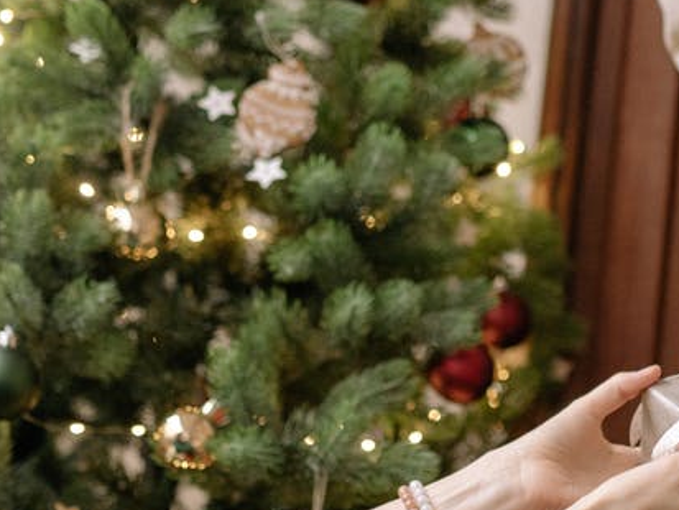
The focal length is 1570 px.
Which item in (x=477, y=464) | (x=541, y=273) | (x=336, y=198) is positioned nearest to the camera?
(x=477, y=464)

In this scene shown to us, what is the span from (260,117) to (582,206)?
2.59 feet

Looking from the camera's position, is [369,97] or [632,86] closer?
[369,97]

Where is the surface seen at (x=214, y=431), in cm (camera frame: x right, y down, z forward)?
(-15, 22, 192)

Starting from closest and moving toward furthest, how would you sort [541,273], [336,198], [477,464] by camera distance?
[477,464] < [336,198] < [541,273]

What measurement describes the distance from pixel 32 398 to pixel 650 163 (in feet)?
3.54

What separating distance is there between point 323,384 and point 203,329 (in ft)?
0.58

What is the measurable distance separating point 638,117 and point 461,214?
0.55m

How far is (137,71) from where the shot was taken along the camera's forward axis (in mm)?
1984

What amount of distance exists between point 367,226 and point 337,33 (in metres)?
0.24

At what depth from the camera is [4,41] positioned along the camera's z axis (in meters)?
2.07

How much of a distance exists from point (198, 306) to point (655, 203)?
0.80 metres

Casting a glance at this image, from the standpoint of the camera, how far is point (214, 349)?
1.94 m

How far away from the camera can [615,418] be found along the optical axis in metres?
2.50

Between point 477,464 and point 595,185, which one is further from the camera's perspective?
point 595,185

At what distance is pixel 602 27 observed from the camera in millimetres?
2569

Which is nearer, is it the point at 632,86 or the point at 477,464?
the point at 477,464

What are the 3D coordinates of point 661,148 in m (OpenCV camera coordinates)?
(0.51, -0.17, 2.46)

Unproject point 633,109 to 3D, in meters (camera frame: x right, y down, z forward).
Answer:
(0.47, -0.23, 2.51)

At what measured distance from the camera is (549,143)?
2.24m

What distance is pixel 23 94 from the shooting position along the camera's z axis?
2014mm

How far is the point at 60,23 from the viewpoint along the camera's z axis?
2050 millimetres

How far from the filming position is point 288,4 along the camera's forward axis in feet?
7.13
